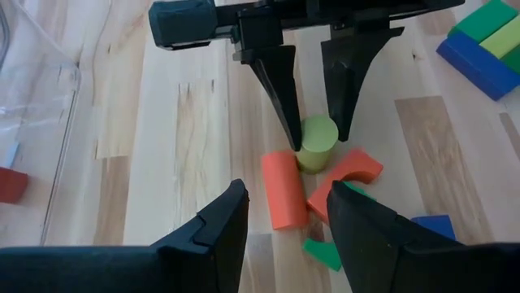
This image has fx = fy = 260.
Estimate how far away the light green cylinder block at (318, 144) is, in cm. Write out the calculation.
True size ≈ 2.1 cm
Edges: (302, 142), (333, 146)
Apparent size = sqrt((333 - 302)^2 + (146 - 142)^2) = 31 px
Distance = focal length * true size / apparent size = 260 * 2.1 / 31 = 17.6 cm
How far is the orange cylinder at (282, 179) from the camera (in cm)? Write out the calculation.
True size ≈ 6.1 cm
Edges: (277, 151), (291, 227)
Apparent size = sqrt((291 - 277)^2 + (227 - 151)^2) = 77 px
Distance = focal length * true size / apparent size = 260 * 6.1 / 77 = 20.6 cm
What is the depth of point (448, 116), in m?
0.247
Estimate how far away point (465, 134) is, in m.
0.240
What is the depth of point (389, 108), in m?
0.255
